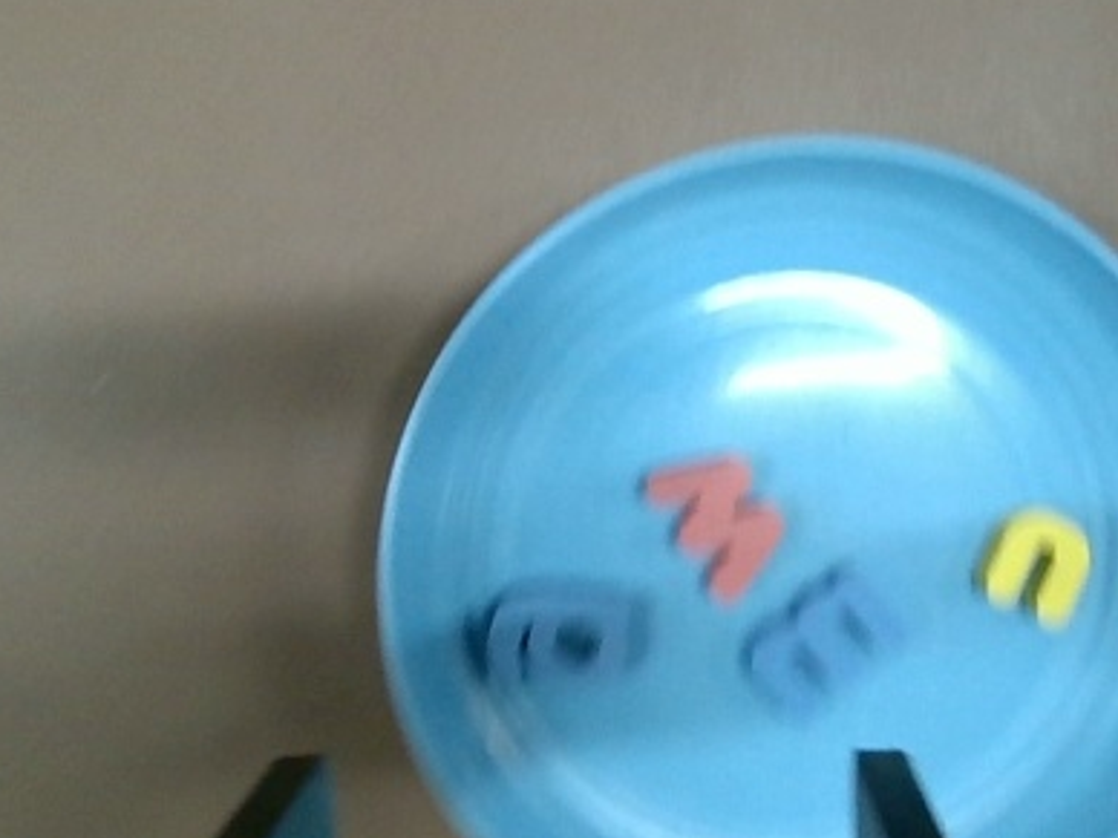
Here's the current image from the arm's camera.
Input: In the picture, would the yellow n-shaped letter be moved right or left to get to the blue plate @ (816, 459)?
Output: left
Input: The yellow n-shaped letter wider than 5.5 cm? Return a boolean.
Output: false
